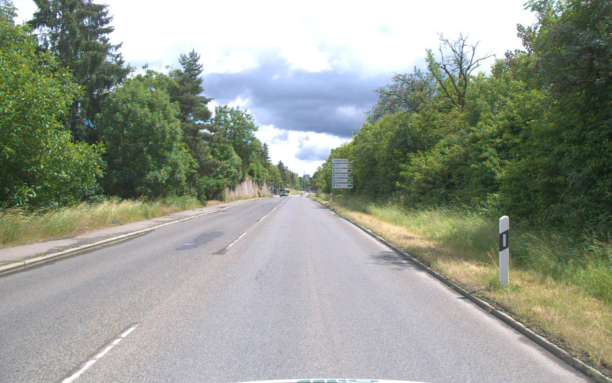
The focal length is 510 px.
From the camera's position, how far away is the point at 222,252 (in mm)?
12490

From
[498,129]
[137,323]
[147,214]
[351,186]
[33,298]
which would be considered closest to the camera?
[137,323]

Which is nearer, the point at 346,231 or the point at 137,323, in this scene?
the point at 137,323

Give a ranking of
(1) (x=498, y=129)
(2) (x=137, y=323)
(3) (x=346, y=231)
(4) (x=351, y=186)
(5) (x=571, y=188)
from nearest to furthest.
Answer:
(2) (x=137, y=323) < (5) (x=571, y=188) < (3) (x=346, y=231) < (1) (x=498, y=129) < (4) (x=351, y=186)

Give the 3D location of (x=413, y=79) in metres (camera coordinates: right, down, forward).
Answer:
(8.81, -8.85, 44.10)

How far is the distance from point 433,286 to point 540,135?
24.7 ft

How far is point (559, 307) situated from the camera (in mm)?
6196

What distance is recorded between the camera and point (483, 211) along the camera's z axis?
1943cm

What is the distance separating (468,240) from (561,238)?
8.25ft

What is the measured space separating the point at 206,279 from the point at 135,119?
24132mm

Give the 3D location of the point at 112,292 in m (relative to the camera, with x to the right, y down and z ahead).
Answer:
(-3.03, 1.51, 7.84)

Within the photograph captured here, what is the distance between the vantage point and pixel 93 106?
31917 mm

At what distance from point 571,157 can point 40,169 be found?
1683 cm

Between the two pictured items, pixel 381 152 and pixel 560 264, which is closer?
pixel 560 264

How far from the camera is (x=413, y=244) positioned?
1285 cm

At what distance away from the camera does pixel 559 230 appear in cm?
1317

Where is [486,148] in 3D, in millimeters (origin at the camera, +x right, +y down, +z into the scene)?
(7263, -1573, 21246)

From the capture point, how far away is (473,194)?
66.6ft

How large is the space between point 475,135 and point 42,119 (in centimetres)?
1653

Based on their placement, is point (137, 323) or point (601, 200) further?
point (601, 200)

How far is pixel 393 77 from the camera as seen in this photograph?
44.1 meters

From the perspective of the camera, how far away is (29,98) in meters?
16.3

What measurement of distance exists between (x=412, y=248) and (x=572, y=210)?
3792 mm
